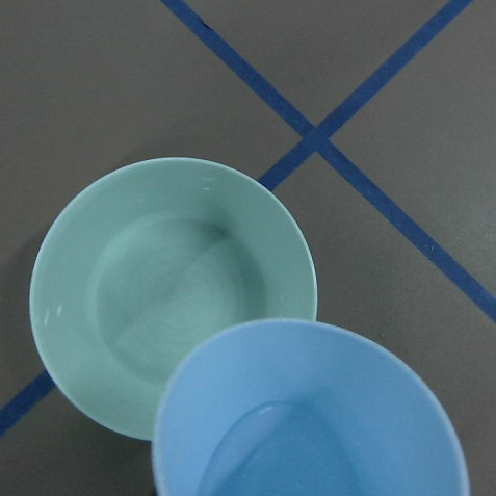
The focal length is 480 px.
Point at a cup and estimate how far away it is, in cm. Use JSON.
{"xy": [316, 401], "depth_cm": 15.2}
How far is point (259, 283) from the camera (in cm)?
23.8
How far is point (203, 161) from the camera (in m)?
0.218
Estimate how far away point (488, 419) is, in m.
0.245
